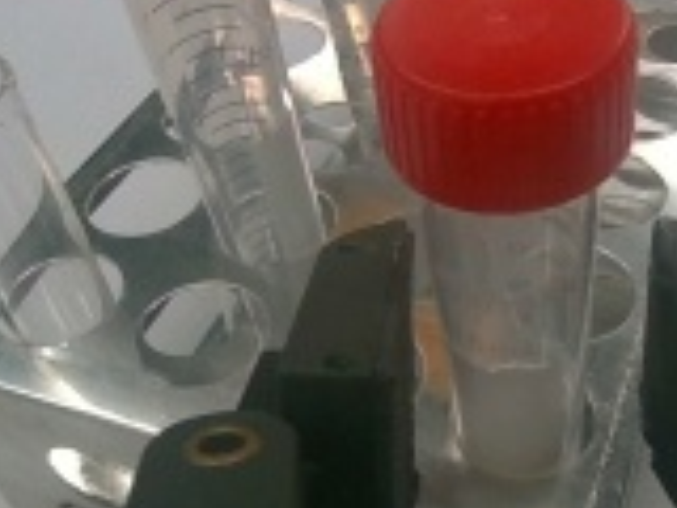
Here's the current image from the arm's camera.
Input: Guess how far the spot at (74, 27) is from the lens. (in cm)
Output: 34.1
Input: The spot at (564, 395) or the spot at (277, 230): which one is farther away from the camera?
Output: spot at (277, 230)
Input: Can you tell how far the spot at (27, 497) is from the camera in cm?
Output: 15.7
